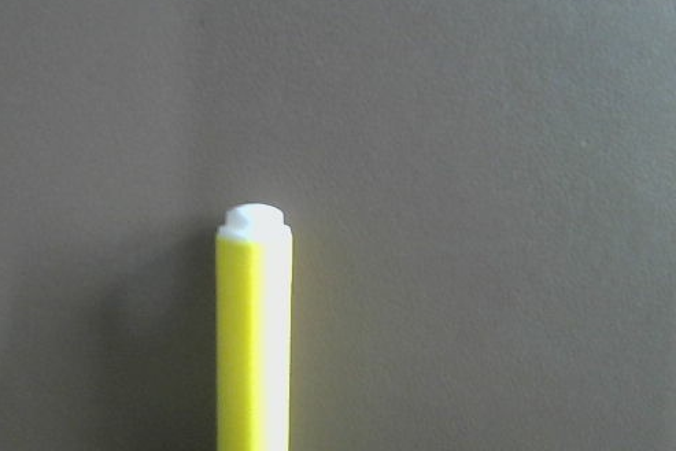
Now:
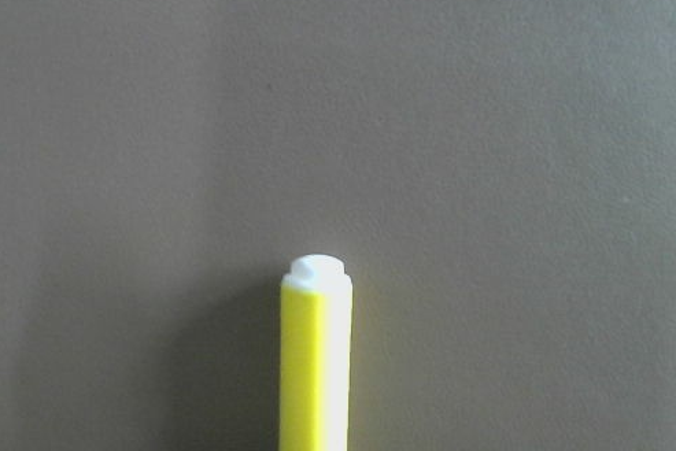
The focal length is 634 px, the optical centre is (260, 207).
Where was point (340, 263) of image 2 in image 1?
[280, 213]
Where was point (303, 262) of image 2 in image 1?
[239, 211]
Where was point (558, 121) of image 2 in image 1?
[512, 59]
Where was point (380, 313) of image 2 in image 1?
[324, 267]
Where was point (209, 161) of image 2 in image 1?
[137, 104]
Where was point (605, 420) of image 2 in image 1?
[562, 377]
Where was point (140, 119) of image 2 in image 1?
[62, 59]
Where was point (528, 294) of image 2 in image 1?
[481, 245]
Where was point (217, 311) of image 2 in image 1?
[149, 267]
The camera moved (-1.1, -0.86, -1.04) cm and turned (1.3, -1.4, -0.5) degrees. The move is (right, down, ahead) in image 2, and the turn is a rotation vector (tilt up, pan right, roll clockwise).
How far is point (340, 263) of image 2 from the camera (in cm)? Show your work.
Same point in image 1: (280, 213)
Lens distortion: small
Corrected for the turn = (280, 213) rotated by (-1.3, 1.4, 0.5) degrees = (295, 228)
Disparity in x = 295 - 340 = -45 px
Pixels from centre = 295 - 260 = 35 px
Depth = (focal length × move right - pixels from centre × move ahead) / disparity = (634 × (-1.1) - 35 × (-1.04)) / (-45) = (-697.4 - (-36.4)) / (-45) = -661 / (-45) = 14.7 cm
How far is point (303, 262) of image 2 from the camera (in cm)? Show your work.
Same point in image 1: (239, 211)
Lens distortion: small
Corrected for the turn = (239, 211) rotated by (-1.3, 1.4, 0.5) degrees = (254, 225)
Disparity in x = 254 - 303 = -49 px
Pixels from centre = 254 - 260 = -6 px
Depth = (focal length × move right - pixels from centre × move ahead) / disparity = (634 × (-1.1) - (-6) × (-1.04)) / (-49) = (-697.4 - 6.24) / (-49) = -703.64 / (-49) = 14.4 cm
